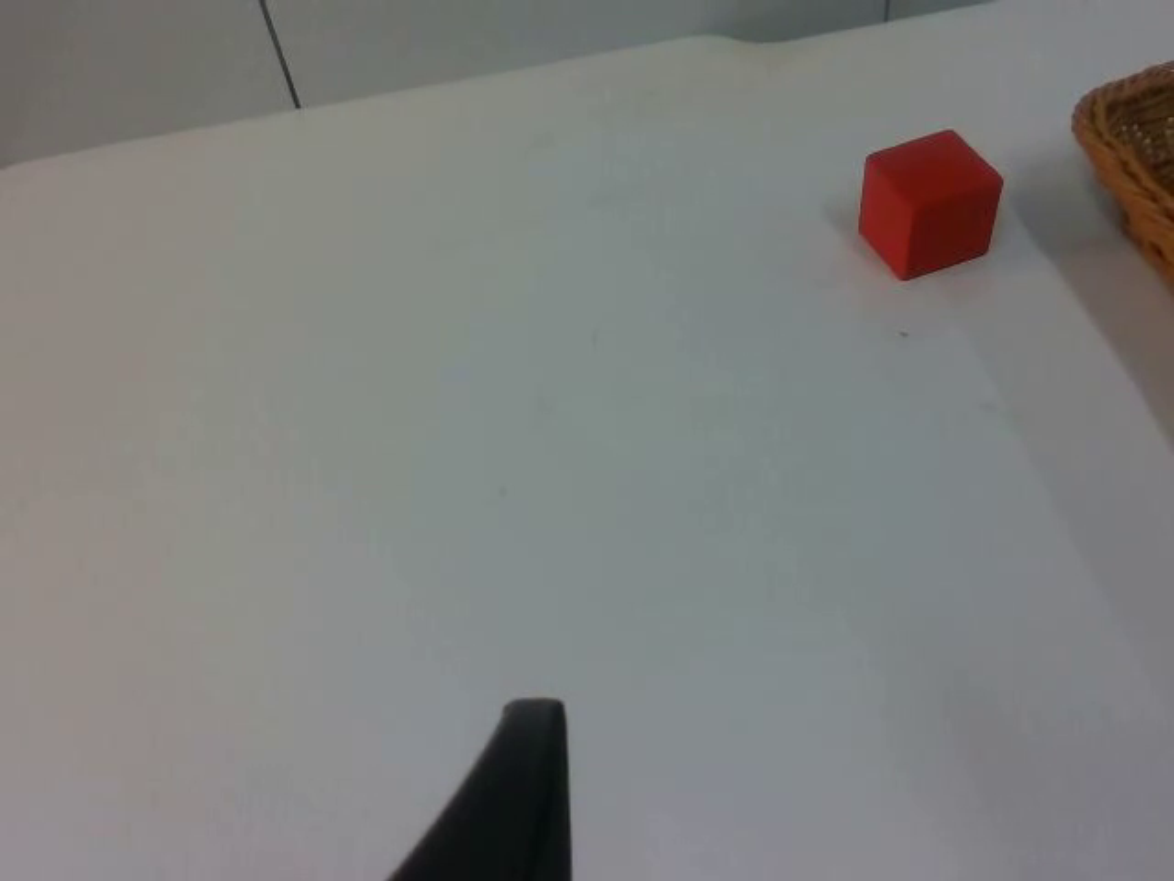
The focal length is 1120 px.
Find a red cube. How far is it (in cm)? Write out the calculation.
Pixel: (930, 191)
Endpoints: (859, 227), (1001, 180)
Apparent span = sqrt((1001 - 859)**2 + (227 - 180)**2) = 150 px
True span ~ 7.4 cm
Depth = focal length * true span / apparent span = 1120 * 7.4 / 150 = 55.3 cm
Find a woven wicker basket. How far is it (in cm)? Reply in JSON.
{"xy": [1123, 123], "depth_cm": 56.5}
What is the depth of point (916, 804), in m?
0.400
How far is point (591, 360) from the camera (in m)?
0.560
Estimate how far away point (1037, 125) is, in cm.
65.3
